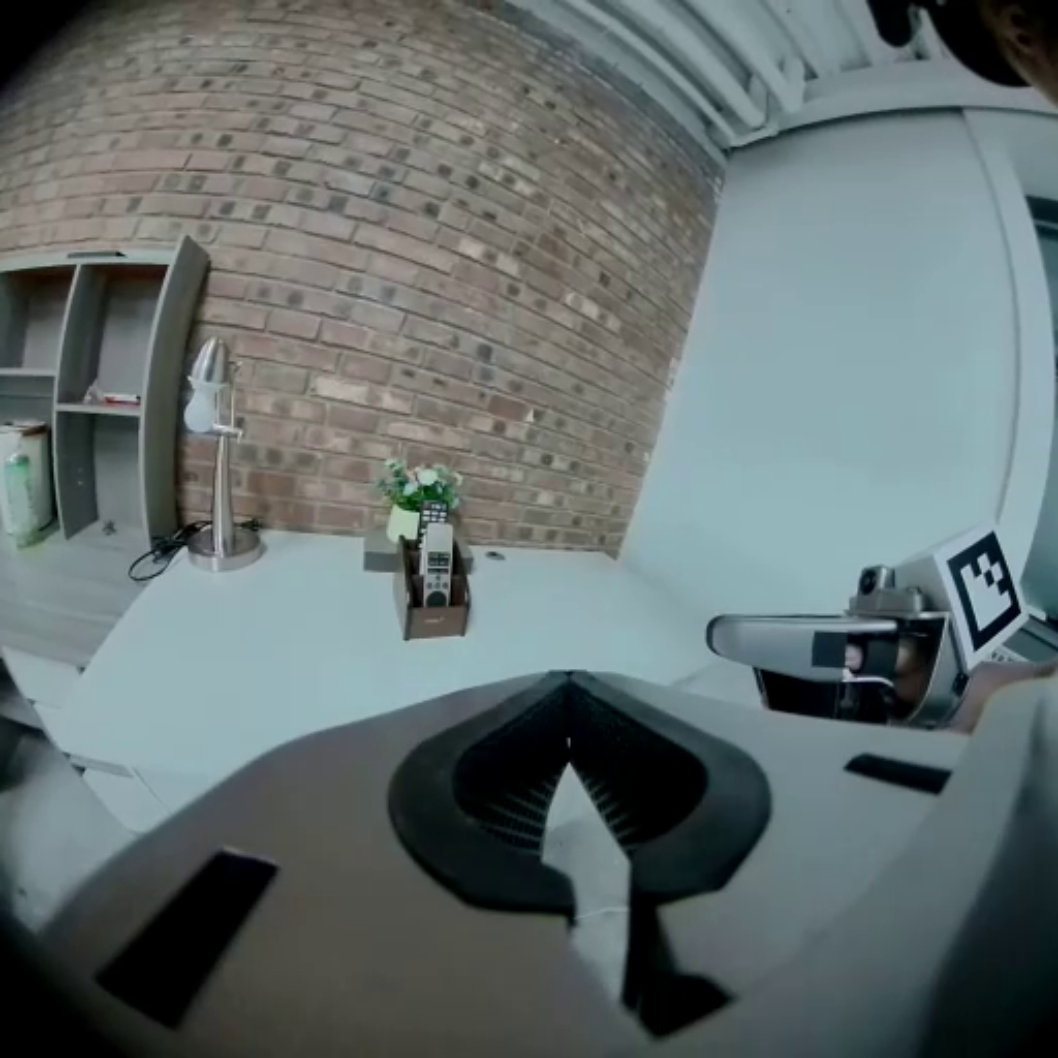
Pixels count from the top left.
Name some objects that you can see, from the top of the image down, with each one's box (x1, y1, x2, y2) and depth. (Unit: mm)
potted plant: [378, 459, 463, 541]; 599 mm
remote control: [419, 523, 453, 608]; 472 mm
brown storage box: [395, 541, 471, 641]; 443 mm

